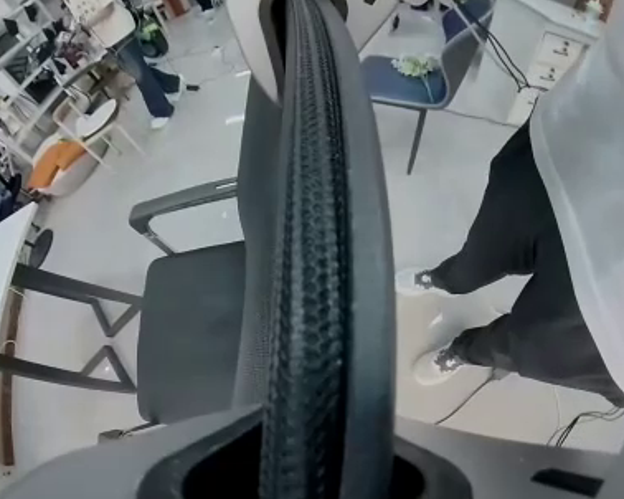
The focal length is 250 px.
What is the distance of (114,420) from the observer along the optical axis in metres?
0.883

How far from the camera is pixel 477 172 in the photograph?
4.011 feet

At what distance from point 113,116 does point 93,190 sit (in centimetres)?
74.5

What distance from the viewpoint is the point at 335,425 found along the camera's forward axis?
0.058m

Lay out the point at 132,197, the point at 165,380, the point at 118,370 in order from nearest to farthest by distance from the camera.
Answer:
the point at 165,380
the point at 118,370
the point at 132,197

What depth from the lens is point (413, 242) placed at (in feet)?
3.629

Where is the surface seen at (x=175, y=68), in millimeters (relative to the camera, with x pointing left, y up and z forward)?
(1605, 2278, 2501)

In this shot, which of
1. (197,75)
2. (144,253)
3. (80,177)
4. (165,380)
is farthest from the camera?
(197,75)

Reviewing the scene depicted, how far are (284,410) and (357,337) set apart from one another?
0.028 metres

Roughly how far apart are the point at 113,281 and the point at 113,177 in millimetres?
1047

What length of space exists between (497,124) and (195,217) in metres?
1.976

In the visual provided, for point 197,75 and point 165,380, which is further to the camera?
point 197,75

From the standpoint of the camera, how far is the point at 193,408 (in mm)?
506

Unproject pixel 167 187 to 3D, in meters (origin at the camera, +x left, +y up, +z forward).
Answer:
(0.969, 0.443, 1.531)

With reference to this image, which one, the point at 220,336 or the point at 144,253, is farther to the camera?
the point at 144,253

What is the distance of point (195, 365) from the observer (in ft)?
1.822

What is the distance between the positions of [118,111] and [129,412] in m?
2.004

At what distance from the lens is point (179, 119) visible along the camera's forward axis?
1.896 meters

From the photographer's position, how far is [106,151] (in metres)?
1.958

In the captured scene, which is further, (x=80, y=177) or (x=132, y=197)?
(x=80, y=177)

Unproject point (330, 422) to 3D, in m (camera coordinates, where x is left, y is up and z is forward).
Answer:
(-0.006, -0.047, 0.058)

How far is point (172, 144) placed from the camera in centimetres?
174.3

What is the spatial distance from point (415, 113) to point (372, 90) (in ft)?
2.195
